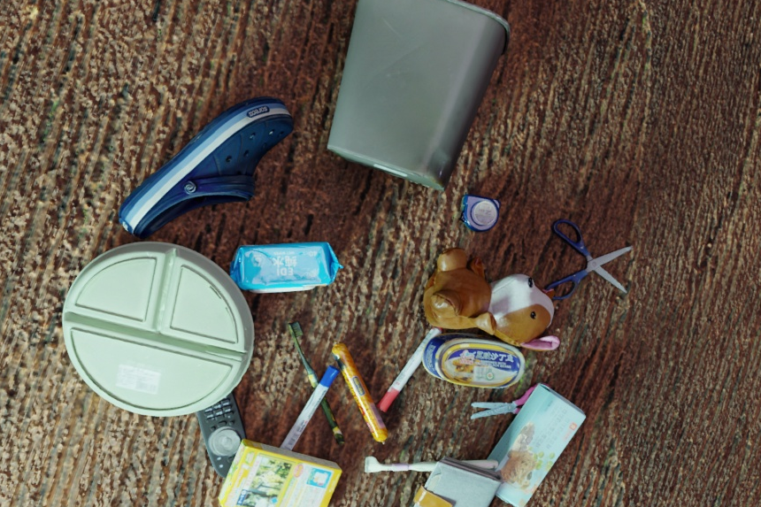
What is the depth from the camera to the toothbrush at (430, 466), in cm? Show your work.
Opposite edges: (364, 464), (498, 464)
Actual span across the line of sight ≈ 19.2 cm
Span in pixels = 498 − 364 = 134 px
Focal length ≈ 810 px
Depth = focal length × actual span / span in pixels = 810 × 19.2 / 134 = 116.1 cm
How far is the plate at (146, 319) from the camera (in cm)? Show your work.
Opposite edges: (62, 328), (253, 328)
Actual span across the line of sight ≈ 23.5 cm
Span in pixels = 253 − 62 = 191 px
Depth = focal length × actual span / span in pixels = 810 × 23.5 / 191 = 99.7 cm
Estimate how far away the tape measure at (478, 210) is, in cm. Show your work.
Opposite edges: (461, 213), (499, 213)
Actual span across the line of sight ≈ 5.5 cm
Span in pixels = 499 − 461 = 38 px
Depth = focal length × actual span / span in pixels = 810 × 5.5 / 38 = 117.2 cm
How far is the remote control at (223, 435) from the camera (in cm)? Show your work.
Opposite edges: (208, 407), (226, 475)
Actual span across the line of sight ≈ 9.3 cm
Span in pixels = √((226 − 208)² + (475 − 407)²) = 70 px
Depth = focal length × actual span / span in pixels = 810 × 9.3 / 70 = 107.6 cm
